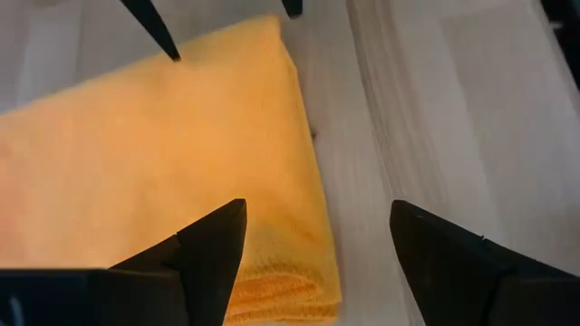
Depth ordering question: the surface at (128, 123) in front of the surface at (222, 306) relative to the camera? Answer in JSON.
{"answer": false}

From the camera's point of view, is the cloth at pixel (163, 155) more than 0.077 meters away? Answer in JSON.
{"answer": true}

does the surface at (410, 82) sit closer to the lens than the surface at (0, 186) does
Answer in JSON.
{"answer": true}

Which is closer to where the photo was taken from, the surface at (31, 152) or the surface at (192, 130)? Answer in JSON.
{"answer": "surface at (192, 130)"}

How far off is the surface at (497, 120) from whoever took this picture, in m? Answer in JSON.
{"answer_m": 0.138}

